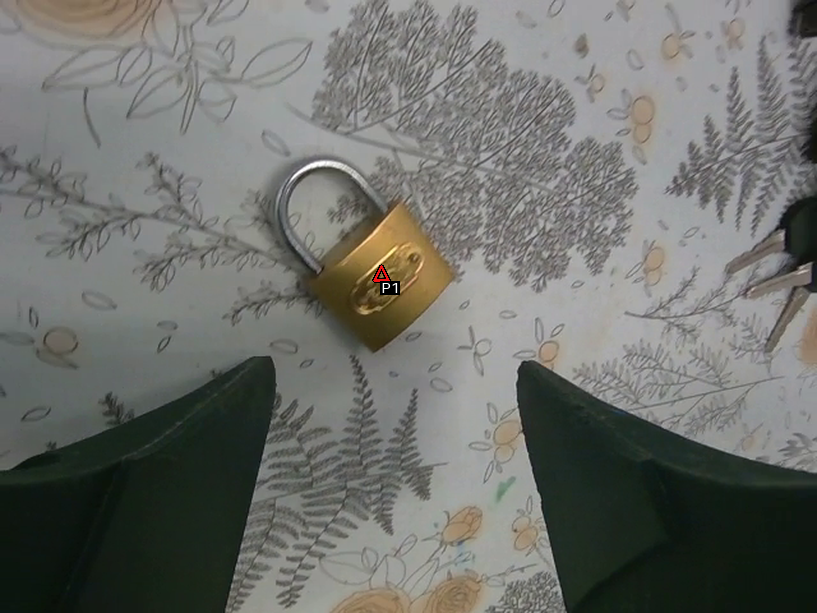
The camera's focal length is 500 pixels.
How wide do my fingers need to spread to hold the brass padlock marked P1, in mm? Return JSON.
{"estimate_mm": 36}
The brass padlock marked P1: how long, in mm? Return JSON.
{"estimate_mm": 56}
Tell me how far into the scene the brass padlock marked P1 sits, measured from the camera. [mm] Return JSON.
{"estimate_mm": 146}
